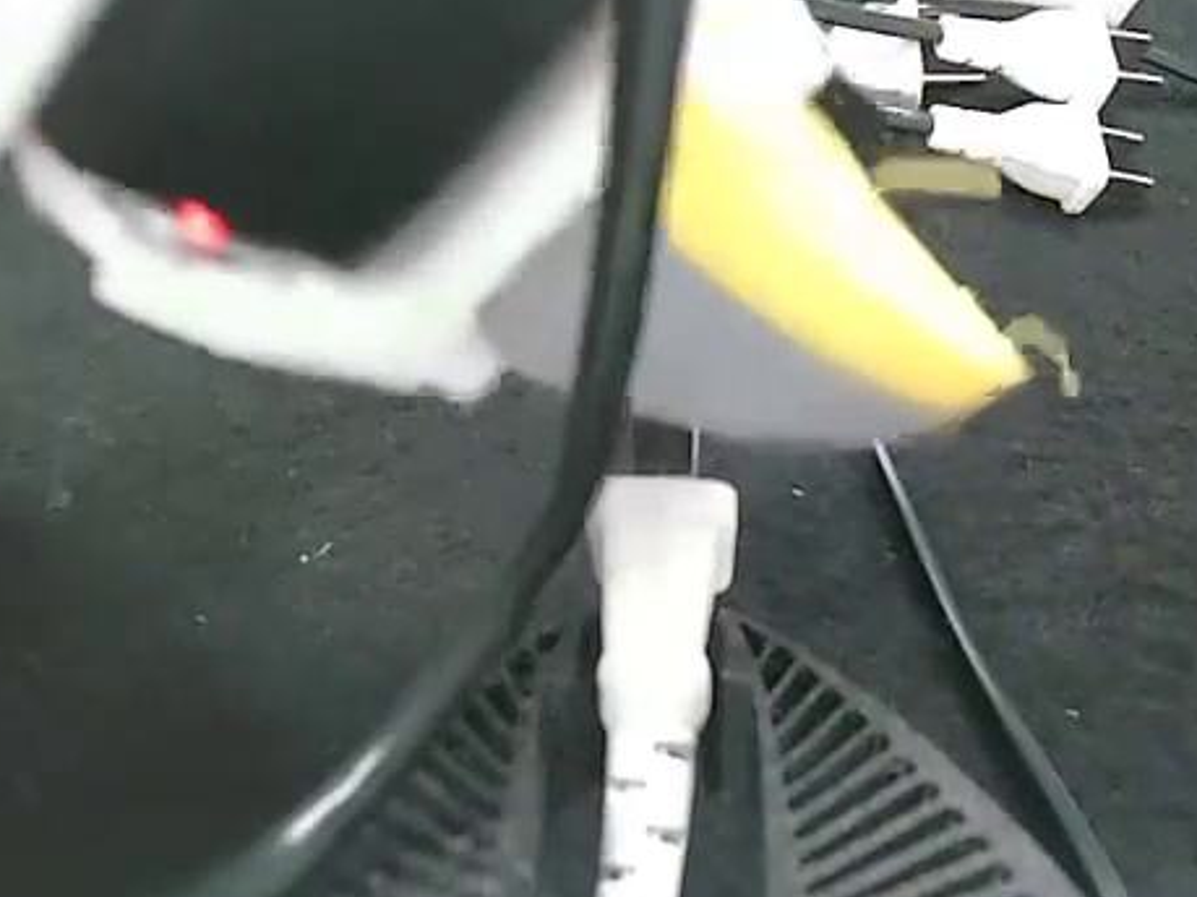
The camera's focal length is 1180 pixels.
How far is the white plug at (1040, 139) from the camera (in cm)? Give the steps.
Actual size ≈ 1.9 cm
Edges: (1040, 105), (1040, 194)
Apparent size = 194 − 105 = 89 px
Depth = focal length × actual size ÷ apparent size = 1180 × 1.9 ÷ 89 = 25.2 cm
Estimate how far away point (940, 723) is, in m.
0.194
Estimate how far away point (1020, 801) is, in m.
0.190
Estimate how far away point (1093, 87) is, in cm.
25.6
